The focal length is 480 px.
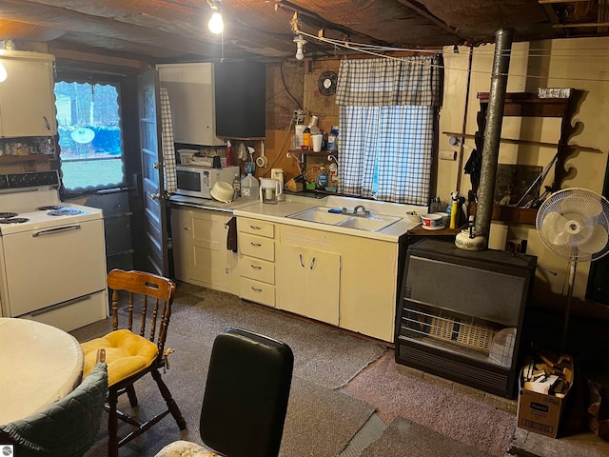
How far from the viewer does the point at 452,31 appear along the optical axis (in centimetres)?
296

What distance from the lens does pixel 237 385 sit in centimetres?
165

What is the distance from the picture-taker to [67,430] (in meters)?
1.40

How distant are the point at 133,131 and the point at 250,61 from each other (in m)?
1.39

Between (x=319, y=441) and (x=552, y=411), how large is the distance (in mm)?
1235

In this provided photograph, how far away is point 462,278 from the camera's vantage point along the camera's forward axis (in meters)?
2.96

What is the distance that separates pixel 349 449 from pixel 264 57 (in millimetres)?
3325

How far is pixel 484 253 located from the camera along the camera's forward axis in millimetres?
2984

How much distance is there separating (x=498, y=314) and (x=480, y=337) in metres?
0.25

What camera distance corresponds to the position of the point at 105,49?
13.8ft

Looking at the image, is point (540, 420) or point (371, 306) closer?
point (540, 420)

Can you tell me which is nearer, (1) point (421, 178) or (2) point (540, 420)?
(2) point (540, 420)

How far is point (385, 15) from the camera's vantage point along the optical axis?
8.45 feet

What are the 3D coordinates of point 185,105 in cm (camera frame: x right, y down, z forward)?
(-115, -118, 461)

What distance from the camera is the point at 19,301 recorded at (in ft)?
10.9

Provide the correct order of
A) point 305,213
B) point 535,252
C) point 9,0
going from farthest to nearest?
point 305,213 → point 535,252 → point 9,0

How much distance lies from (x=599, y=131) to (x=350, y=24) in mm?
1693

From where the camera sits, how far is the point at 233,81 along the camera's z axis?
432 cm

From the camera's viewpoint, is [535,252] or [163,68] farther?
[163,68]

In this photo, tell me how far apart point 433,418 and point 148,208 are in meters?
3.13

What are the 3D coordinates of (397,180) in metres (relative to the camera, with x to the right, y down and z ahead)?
(0.74, -0.38, 3.82)

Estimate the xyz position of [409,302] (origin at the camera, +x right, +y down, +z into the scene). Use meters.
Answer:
(0.70, 0.49, 3.18)

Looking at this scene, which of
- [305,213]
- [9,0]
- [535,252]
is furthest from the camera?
[305,213]
